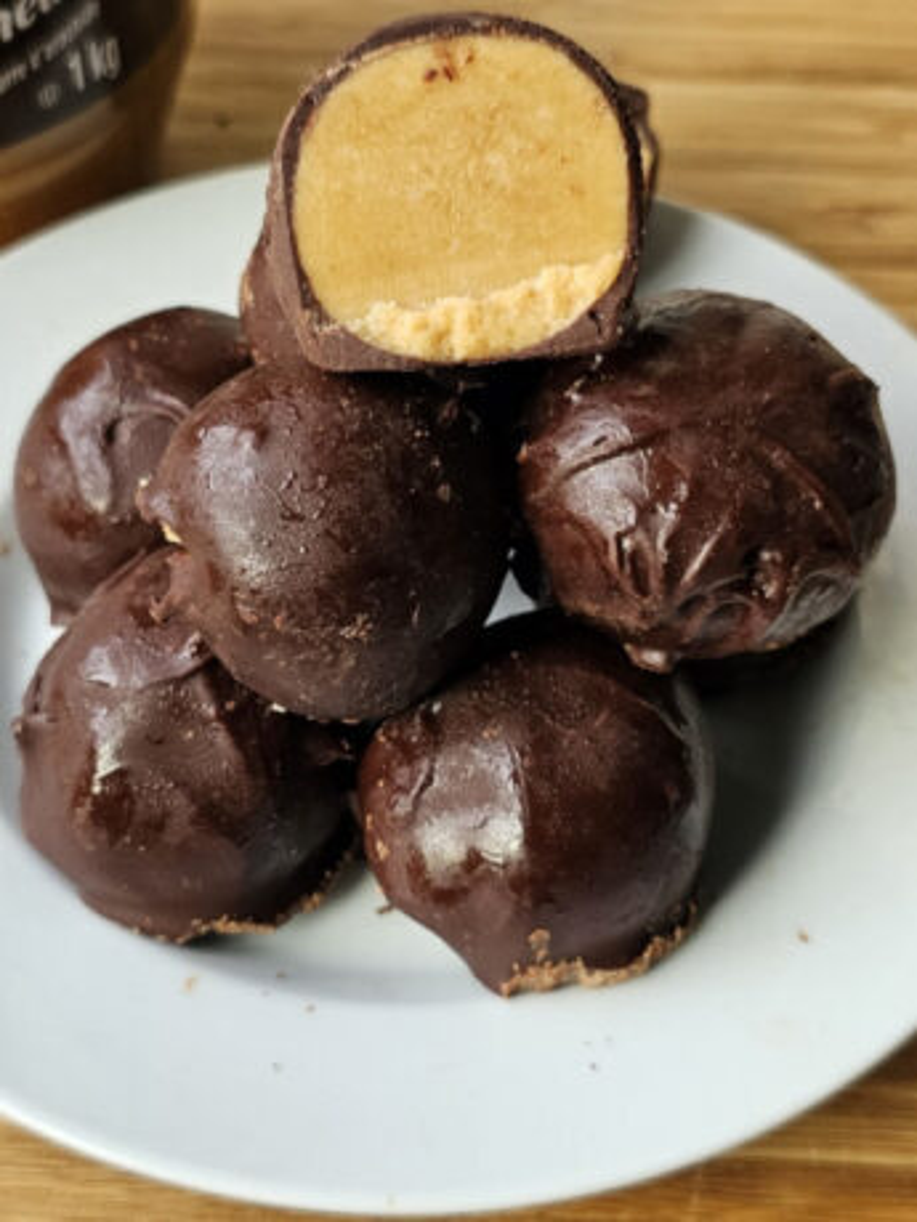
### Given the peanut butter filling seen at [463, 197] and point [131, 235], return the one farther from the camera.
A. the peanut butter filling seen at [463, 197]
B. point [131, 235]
B

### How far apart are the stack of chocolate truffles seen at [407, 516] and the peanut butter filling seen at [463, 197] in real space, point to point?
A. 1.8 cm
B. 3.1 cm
B

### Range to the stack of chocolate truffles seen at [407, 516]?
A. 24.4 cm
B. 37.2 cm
A

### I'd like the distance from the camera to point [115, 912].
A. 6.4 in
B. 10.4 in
B

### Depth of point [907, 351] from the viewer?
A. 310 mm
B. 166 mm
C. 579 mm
A

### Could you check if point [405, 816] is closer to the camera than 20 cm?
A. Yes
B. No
B

